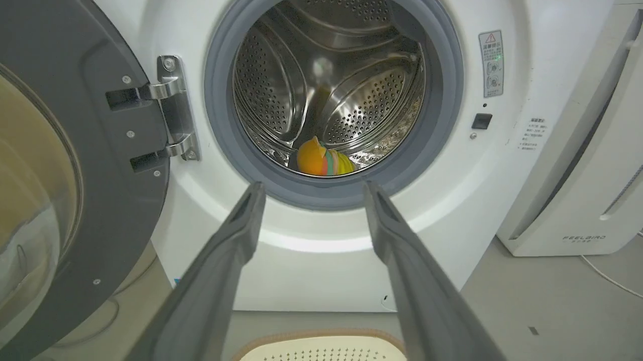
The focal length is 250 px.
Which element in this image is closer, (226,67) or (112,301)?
(226,67)

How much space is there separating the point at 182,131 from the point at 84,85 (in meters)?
0.123

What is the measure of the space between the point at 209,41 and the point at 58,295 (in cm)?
34.6

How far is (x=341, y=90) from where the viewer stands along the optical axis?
0.689 meters

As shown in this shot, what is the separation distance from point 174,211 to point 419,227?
0.407m

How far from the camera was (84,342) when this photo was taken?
502 millimetres

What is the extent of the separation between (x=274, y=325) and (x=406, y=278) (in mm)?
587

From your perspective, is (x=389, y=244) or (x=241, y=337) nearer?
(x=389, y=244)

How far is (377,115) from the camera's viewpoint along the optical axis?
0.721 metres

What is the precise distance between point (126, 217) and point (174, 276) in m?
0.246

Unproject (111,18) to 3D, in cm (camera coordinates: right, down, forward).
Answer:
(-22.1, -16.9, 25.0)

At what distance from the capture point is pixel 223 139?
35.2 centimetres

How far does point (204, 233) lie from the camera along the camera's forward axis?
1.375ft

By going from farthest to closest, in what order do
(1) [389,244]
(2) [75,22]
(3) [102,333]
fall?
(3) [102,333], (2) [75,22], (1) [389,244]

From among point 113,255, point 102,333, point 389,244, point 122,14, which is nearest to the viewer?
point 389,244

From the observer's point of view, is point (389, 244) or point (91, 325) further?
point (91, 325)

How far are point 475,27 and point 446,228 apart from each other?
11.85 inches

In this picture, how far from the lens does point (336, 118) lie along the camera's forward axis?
2.393ft

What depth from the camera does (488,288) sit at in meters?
0.650

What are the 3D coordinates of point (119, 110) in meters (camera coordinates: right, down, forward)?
(-0.208, -0.069, 0.252)

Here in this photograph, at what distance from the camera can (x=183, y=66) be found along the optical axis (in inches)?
11.87

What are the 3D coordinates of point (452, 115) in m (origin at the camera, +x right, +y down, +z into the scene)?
(0.186, -0.083, 0.334)

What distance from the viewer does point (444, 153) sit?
14.49 inches
